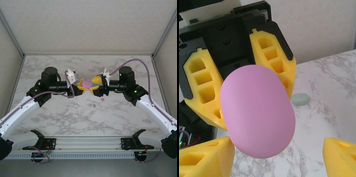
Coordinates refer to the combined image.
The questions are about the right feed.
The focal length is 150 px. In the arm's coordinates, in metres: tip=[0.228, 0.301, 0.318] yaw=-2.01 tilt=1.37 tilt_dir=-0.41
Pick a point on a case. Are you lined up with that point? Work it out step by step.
Case: pixel (257, 112)
Going straight down, the gripper lands at: (280, 141)
Offset right in the picture ≈ -0.009 m
Offset up in the picture ≈ 0.003 m
Picture right, in the arm's axes = (cos(yaw), sin(yaw)) = (cos(-2.01), sin(-2.01)) = (-0.425, -0.905)
Picture up, in the arm's axes = (-sin(yaw), cos(yaw)) = (0.905, -0.425)
Move = offset right × picture right + offset up × picture up = -0.009 × (-0.425, -0.905) + 0.003 × (0.905, -0.425) = (0.007, 0.007) m
Goal = tip + move = (0.228, 0.301) + (0.007, 0.007) = (0.235, 0.308) m
Length of the move = √(0.007² + 0.007²) = 0.010 m
Lined up (within 0.02 m)? 0.010 < 0.02, so yes
